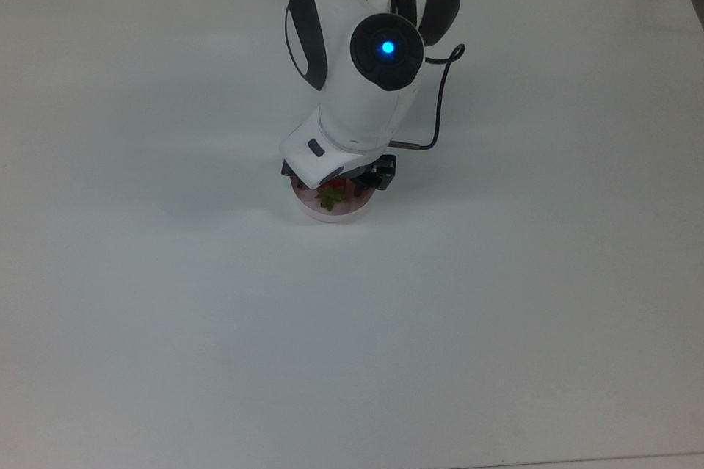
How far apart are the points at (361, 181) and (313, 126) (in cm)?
16.2
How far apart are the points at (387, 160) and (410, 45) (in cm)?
25.2
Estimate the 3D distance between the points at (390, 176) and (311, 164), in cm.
16.1
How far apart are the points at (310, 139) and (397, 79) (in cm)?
15.0
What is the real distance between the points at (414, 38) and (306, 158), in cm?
17.7
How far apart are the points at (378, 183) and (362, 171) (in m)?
0.082
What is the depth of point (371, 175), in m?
0.876
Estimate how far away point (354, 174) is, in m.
0.783
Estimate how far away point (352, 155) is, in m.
0.706
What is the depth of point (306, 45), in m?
0.648
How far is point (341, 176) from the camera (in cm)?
78.8
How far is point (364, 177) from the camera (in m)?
0.858
